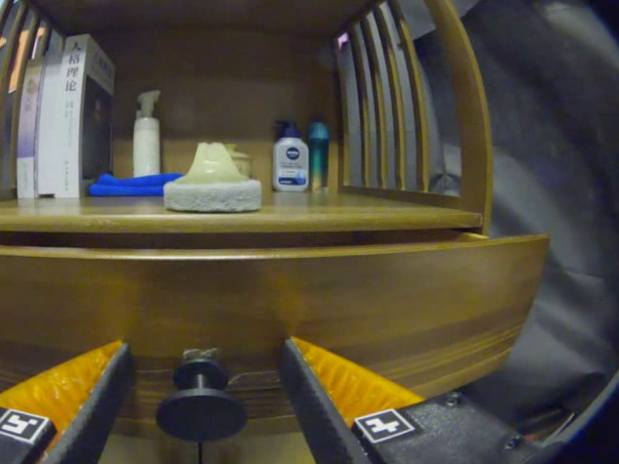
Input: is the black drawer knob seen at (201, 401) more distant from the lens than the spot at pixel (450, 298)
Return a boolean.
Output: false
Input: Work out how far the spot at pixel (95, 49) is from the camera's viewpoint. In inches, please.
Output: approximately 12.2 inches
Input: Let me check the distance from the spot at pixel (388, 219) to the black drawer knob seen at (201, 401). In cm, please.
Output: approximately 20.1 centimetres
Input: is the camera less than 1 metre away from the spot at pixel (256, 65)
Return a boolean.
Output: true
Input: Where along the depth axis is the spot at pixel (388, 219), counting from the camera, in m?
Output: approximately 0.253 metres
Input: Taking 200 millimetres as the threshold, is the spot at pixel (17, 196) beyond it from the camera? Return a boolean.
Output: true
